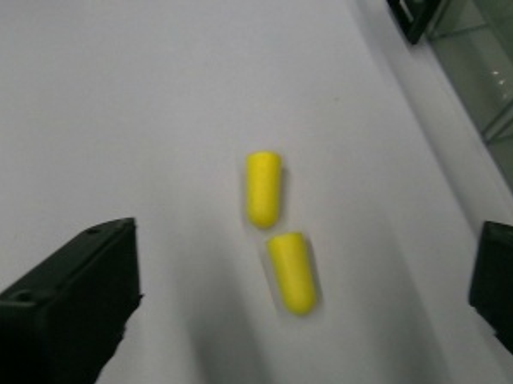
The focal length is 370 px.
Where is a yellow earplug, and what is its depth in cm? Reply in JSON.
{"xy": [263, 162], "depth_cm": 12.4}
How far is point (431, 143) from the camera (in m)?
0.137
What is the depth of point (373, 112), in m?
0.142
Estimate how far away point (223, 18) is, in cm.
15.9
